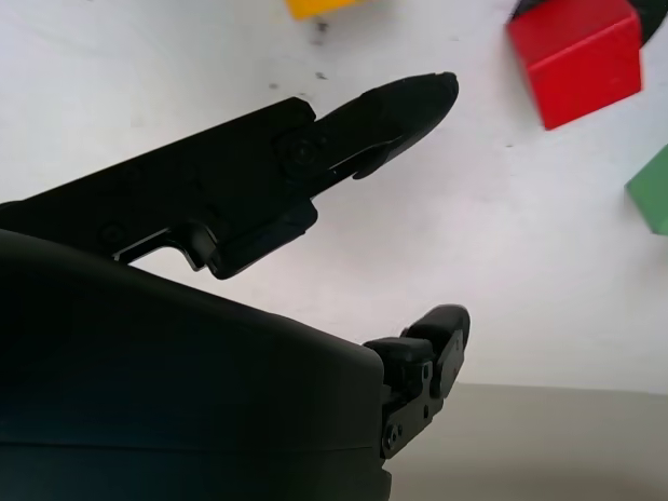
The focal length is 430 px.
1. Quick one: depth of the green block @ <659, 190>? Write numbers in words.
thirty centimetres
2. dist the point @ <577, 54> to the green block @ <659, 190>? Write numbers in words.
seventeen centimetres
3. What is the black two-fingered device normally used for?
Grasping and picking up objects
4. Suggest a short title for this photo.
Gripper above colored blocks
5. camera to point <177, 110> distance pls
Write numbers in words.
twenty-eight centimetres
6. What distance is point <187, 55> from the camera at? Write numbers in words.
twenty-five centimetres
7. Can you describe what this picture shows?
A black robot gripper with two fingers is open over a white surface, with yellow, red and green objects near the edges of the view.
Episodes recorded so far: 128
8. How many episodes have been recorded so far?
128 episodes
